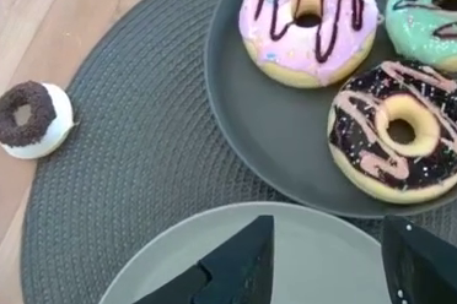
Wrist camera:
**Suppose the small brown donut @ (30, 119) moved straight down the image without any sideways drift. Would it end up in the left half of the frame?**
yes

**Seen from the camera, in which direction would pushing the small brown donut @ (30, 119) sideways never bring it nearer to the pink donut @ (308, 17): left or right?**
left

